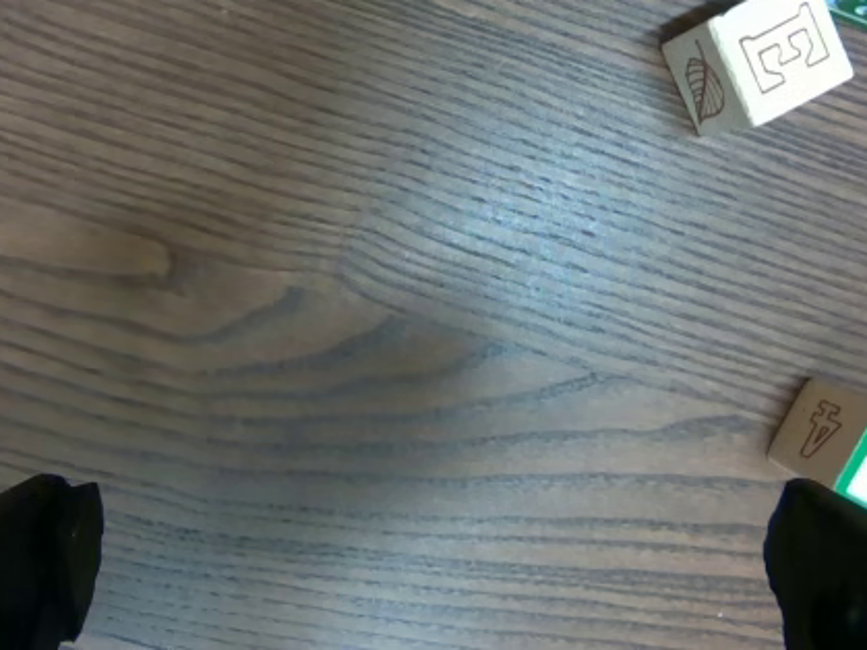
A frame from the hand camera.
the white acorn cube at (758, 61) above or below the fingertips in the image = above
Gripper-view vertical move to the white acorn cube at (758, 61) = up
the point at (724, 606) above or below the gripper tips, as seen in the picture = below
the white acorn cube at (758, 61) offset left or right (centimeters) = 9.1 to the right
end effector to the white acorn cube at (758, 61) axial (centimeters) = 10.9
